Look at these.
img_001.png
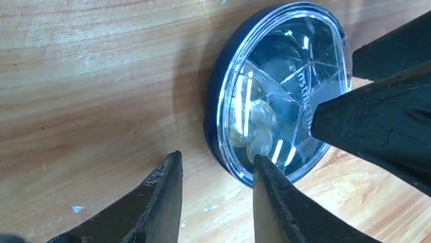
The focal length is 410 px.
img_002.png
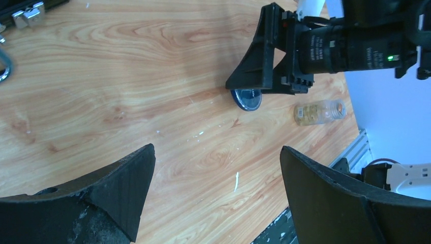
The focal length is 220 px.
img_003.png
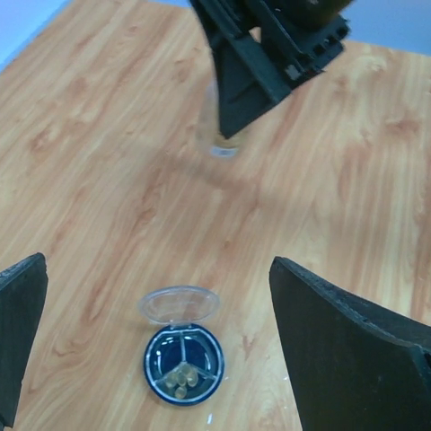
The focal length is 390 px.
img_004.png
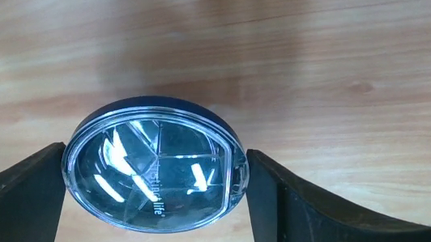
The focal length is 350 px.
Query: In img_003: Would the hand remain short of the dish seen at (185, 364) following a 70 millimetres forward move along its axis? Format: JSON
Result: {"result": false}
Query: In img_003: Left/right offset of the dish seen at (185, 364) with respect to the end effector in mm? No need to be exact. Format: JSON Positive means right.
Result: {"right_mm": 23}
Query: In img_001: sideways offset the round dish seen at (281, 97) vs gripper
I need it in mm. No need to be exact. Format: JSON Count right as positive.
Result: {"right_mm": 25}
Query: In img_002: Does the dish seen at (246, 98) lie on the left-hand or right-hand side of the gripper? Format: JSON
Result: {"result": "right"}
